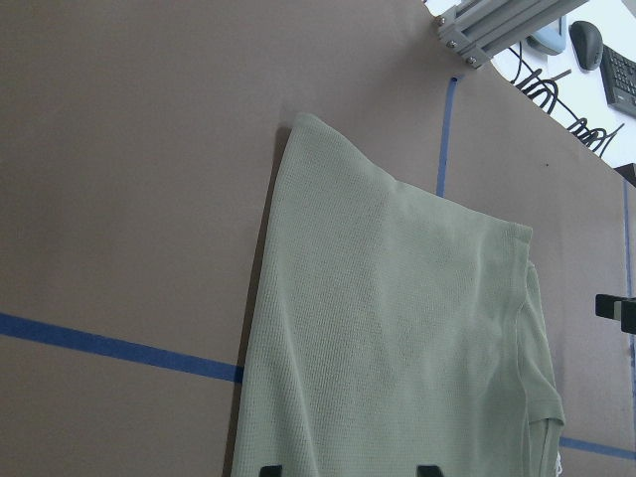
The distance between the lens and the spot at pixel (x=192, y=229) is 30.0 cm.
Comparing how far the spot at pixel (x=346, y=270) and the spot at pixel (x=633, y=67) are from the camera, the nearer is the spot at pixel (x=346, y=270).
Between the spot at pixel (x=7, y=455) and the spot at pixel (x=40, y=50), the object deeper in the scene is the spot at pixel (x=40, y=50).
